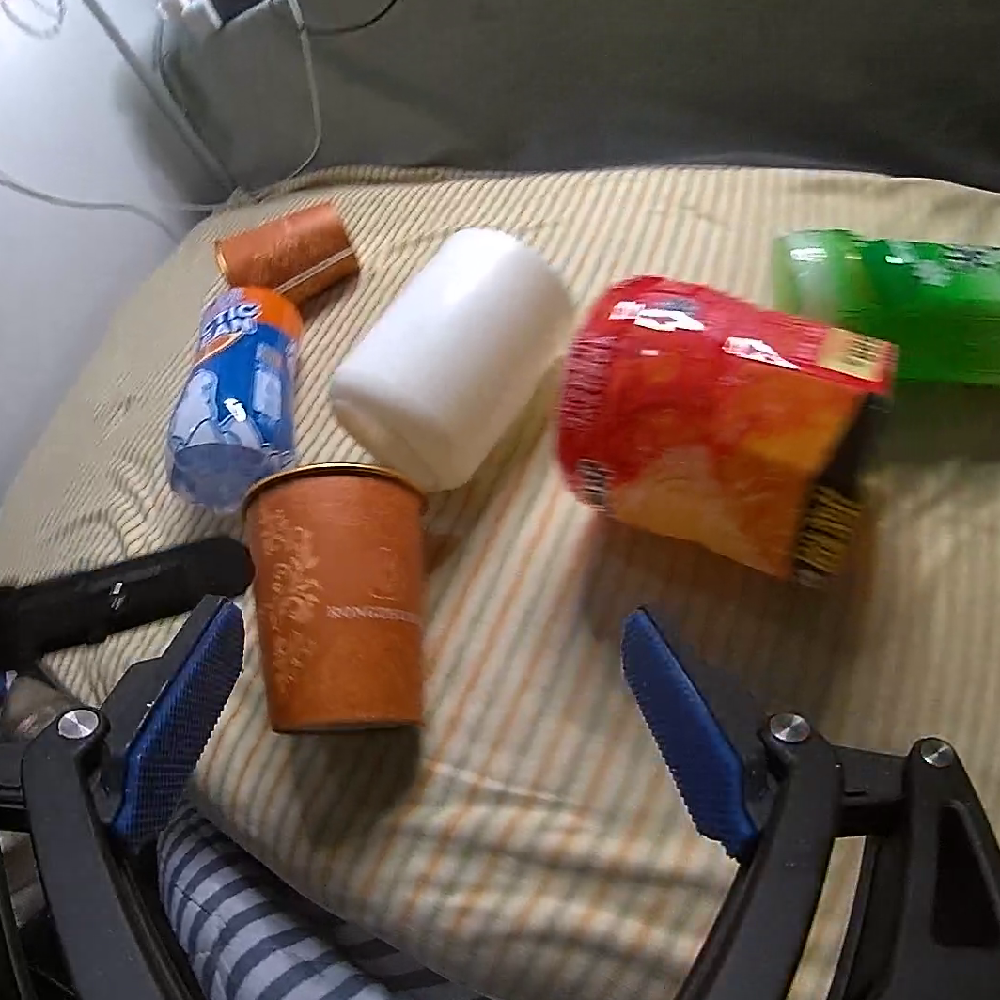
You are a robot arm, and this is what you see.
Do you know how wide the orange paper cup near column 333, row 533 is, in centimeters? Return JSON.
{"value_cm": 5.6}
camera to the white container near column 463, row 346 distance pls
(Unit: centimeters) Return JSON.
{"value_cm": 21.5}
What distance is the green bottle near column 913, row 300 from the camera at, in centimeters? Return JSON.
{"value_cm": 14.7}
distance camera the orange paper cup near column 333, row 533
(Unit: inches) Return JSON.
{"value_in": 7.2}
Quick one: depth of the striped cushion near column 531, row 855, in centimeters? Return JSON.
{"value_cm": 15.3}
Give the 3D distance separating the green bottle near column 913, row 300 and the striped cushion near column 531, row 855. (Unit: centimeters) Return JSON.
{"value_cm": 23.2}
